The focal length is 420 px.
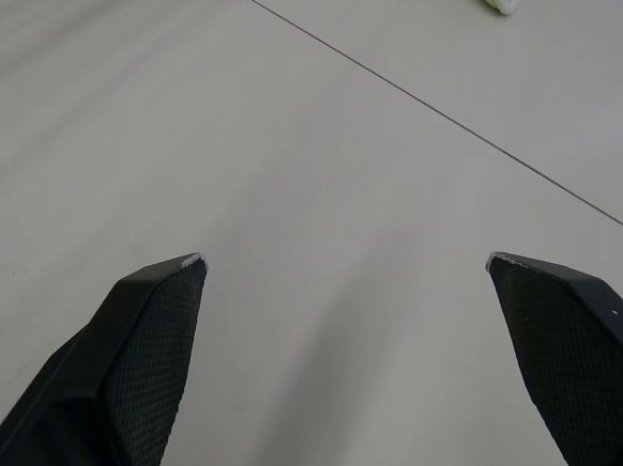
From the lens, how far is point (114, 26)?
0.842ft

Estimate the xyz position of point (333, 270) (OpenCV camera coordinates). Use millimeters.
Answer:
(10, 17, 194)

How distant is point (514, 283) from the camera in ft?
0.297

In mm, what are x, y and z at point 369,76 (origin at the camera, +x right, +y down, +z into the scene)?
(38, -102, 269)

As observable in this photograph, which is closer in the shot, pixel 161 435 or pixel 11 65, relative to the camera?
pixel 161 435

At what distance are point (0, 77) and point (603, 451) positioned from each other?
28.9 centimetres

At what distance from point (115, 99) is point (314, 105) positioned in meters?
0.111

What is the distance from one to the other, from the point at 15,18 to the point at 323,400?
27.4cm

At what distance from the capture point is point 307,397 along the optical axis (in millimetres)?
165

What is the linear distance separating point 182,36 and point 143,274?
231 millimetres

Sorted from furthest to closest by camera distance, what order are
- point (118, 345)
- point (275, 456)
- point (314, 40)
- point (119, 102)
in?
point (314, 40) → point (119, 102) → point (275, 456) → point (118, 345)

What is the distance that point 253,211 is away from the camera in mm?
203

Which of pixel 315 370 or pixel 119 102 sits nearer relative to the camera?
pixel 315 370

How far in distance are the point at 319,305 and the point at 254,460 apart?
0.065 meters

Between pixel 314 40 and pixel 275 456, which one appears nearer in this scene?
pixel 275 456

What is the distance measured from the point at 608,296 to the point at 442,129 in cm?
21.1

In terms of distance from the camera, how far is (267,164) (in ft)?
0.724

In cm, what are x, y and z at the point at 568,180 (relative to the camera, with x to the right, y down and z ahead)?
(16.1, -3.3, 25.7)

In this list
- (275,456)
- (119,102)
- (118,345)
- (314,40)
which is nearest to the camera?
(118,345)

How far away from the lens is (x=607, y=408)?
62mm

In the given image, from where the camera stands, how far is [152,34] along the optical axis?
0.259 metres

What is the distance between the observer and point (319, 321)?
17.9 cm

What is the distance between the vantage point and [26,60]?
232 mm
